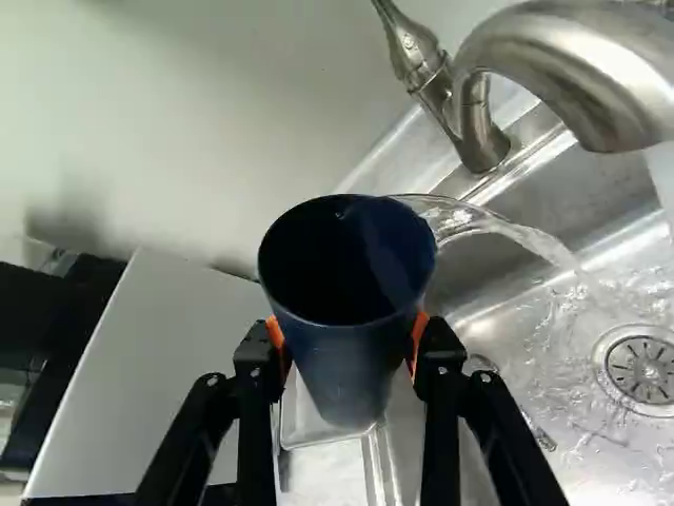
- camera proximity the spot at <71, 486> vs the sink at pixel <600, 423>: the spot at <71, 486>
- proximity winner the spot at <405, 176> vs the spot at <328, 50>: the spot at <328, 50>
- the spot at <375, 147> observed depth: 40.5 cm
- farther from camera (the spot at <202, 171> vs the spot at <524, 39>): the spot at <202, 171>
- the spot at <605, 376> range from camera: 33.6 cm
